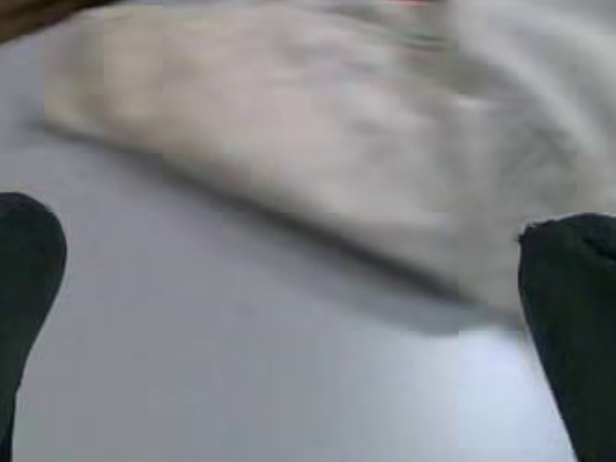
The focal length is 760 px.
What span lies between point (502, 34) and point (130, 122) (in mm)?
187

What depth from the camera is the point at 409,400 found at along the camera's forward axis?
26.5 cm

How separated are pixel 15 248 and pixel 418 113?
26.0cm

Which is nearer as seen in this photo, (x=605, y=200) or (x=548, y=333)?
(x=548, y=333)

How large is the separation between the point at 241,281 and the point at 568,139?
0.460 feet

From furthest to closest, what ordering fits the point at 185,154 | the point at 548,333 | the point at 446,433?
the point at 185,154, the point at 446,433, the point at 548,333

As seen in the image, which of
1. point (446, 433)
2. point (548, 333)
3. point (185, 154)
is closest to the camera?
point (548, 333)

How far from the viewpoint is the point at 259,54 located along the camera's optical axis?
16.60 inches

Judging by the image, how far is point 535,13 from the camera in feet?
1.07

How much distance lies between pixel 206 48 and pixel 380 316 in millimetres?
211

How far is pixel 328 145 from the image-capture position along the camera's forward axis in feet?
1.12

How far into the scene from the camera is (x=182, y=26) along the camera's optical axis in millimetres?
450

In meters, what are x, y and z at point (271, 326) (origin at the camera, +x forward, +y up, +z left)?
(0.298, -0.038, 0.015)

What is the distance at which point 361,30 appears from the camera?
412mm

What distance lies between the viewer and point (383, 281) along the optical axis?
315mm

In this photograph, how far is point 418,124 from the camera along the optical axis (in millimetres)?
319

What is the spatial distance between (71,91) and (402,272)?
22.3 centimetres

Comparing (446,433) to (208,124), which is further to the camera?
(208,124)

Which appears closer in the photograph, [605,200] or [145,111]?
[605,200]

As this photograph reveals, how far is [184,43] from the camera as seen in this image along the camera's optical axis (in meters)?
0.43

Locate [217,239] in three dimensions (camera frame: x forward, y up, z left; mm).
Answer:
(348, -4, 43)

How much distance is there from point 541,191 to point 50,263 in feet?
0.70

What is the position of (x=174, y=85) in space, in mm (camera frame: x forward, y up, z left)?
(398, 78, 72)
